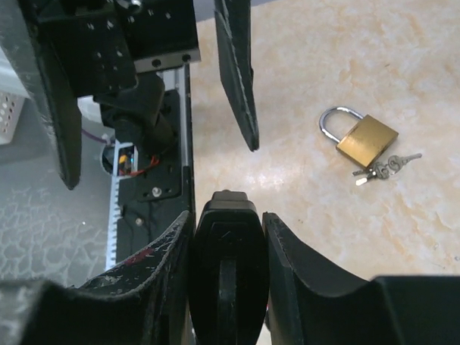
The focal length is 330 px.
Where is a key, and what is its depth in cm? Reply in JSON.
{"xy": [396, 162], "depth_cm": 42.7}
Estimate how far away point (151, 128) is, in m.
0.45
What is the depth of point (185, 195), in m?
0.48
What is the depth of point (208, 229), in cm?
11.5
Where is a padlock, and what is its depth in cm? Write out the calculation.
Pixel: (370, 138)
Endpoints: (340, 152), (367, 115)
Size in the image = sqrt((367 - 340)**2 + (152 - 115)**2) = 46 px
True size ~ 6.5 cm
Depth = focal length * true size / size in the image = 330 * 6.5 / 46 = 46.6 cm
